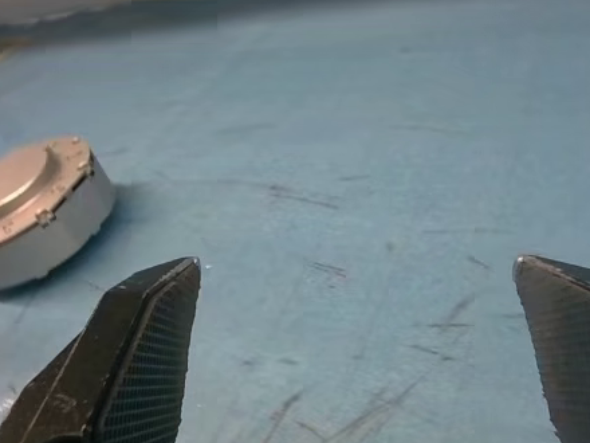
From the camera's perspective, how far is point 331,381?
193 mm

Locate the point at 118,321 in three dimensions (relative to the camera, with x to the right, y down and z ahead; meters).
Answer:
(-0.025, 0.014, 0.075)

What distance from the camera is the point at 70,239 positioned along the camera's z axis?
11.20 inches

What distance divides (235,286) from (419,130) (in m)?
0.135

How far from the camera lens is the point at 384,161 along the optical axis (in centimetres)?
28.3

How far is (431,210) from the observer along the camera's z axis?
24.4 cm

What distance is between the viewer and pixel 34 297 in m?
0.290

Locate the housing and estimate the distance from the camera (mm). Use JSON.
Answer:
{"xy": [20, 212], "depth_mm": 272}

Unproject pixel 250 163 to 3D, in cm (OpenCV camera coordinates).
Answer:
(-2.7, -3.6, 32.5)

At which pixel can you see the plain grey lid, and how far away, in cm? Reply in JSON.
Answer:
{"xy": [10, 183], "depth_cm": 28.2}

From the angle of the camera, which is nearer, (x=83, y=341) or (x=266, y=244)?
(x=83, y=341)

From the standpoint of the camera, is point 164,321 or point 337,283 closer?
point 164,321

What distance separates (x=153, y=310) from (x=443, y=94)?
0.276 m

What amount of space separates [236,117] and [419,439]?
26.9cm

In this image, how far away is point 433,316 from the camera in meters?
0.200

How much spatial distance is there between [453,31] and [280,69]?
134 mm

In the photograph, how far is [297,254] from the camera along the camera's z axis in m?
0.249

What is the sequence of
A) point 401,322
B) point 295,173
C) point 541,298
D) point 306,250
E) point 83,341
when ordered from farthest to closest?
point 295,173, point 306,250, point 401,322, point 541,298, point 83,341

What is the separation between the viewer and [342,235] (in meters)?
0.249
